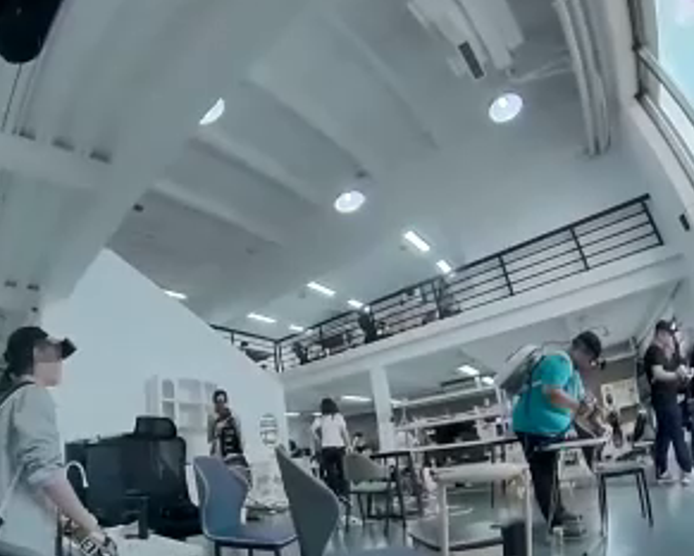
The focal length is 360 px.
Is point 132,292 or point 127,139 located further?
point 132,292

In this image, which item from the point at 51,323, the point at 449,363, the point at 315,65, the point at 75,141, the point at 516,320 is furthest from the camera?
the point at 449,363

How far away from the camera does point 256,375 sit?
17.156 ft

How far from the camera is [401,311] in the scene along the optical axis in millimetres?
6815

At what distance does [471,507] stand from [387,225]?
4836 millimetres

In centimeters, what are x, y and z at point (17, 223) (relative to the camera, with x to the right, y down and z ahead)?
(-222.9, -57.2, 192.0)

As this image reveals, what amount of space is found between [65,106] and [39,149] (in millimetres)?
303

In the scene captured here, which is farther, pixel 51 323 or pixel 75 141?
pixel 51 323

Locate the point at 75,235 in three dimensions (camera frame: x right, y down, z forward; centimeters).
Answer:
(-173.3, -40.0, 199.4)

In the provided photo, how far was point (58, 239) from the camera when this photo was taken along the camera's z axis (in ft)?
7.224

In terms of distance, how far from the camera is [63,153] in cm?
163.0

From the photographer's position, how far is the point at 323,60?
4.960 m

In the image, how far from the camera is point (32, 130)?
1.460m

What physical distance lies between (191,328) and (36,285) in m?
2.115

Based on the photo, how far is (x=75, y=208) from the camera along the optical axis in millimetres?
2017

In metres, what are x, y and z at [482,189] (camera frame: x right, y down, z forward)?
(2.216, -1.444, 6.397)

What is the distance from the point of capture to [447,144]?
6732mm

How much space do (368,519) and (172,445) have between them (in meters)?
2.280

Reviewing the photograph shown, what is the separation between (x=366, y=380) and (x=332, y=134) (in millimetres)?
4216

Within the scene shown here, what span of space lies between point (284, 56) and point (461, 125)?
3.004 m

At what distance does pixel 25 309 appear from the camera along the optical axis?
8.234 ft

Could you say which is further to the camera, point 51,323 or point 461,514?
point 461,514

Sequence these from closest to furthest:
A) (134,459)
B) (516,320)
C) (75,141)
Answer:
(75,141)
(134,459)
(516,320)
